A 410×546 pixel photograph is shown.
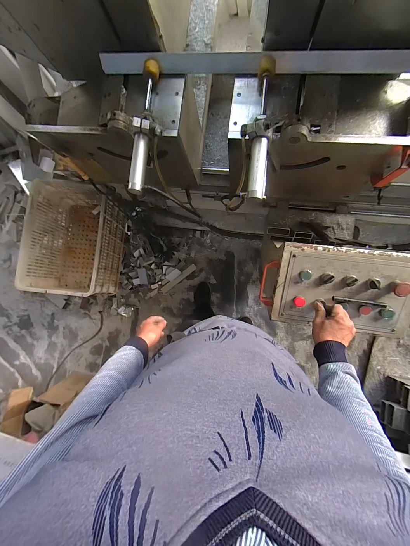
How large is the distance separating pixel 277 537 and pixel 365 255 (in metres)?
0.577

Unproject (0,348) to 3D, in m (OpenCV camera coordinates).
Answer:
(-1.383, 0.513, 1.465)

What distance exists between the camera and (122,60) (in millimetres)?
548

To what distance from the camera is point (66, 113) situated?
684 millimetres

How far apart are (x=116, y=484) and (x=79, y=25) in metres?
0.855

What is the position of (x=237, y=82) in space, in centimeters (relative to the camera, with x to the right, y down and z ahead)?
(7.9, -47.1, 53.5)

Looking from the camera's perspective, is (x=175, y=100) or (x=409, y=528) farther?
(x=175, y=100)

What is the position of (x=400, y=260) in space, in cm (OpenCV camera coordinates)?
(47.4, -3.1, 52.5)

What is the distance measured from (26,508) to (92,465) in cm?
4.3

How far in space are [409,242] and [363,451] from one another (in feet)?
4.135

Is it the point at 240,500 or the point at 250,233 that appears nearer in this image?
the point at 240,500

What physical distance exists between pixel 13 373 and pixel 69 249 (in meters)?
0.986

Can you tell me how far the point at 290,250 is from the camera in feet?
1.845

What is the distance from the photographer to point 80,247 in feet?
3.869

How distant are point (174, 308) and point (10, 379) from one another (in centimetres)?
121.0

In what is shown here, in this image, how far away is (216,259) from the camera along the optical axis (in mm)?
1357

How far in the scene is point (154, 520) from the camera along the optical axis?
131 mm

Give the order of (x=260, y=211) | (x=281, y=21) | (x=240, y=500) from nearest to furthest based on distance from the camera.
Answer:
1. (x=240, y=500)
2. (x=281, y=21)
3. (x=260, y=211)

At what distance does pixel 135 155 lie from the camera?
532mm

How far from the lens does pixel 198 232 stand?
1.315 metres

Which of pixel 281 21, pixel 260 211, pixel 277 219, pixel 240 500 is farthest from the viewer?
pixel 260 211

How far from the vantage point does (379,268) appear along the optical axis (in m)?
0.538
